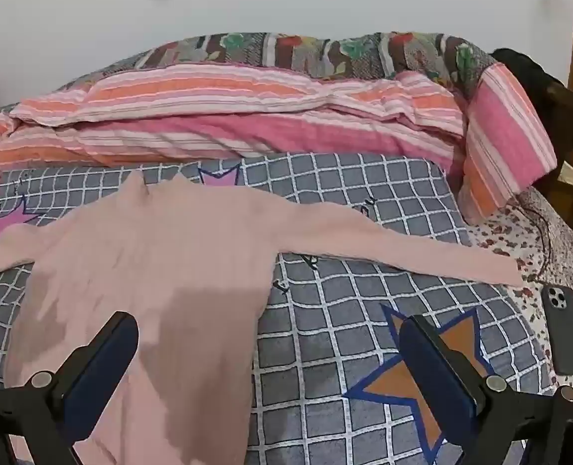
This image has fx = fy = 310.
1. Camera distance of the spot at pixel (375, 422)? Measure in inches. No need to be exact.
9 in.
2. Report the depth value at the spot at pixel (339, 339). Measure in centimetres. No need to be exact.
30 cm.
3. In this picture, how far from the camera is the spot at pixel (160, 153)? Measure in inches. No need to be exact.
22 in.
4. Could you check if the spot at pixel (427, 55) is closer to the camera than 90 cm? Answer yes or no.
Yes.
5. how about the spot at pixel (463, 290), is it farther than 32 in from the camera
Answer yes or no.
No.
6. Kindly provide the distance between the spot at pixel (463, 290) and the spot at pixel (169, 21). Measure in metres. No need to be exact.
0.87 m.
